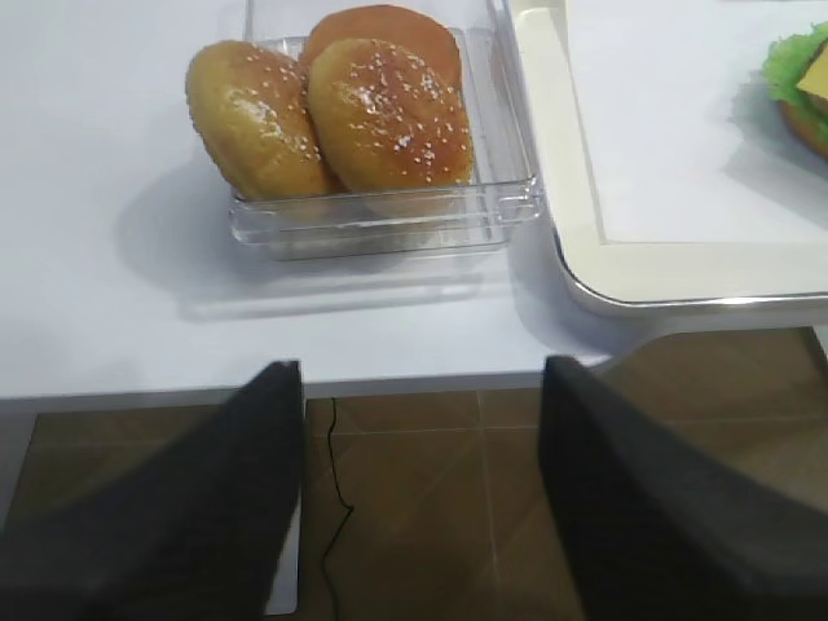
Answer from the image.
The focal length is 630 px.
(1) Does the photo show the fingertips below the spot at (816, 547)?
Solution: No
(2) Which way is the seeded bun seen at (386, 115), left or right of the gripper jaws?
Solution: Left
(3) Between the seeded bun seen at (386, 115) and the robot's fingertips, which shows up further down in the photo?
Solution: The robot's fingertips
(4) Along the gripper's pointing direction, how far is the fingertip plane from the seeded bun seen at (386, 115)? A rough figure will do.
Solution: 7 inches
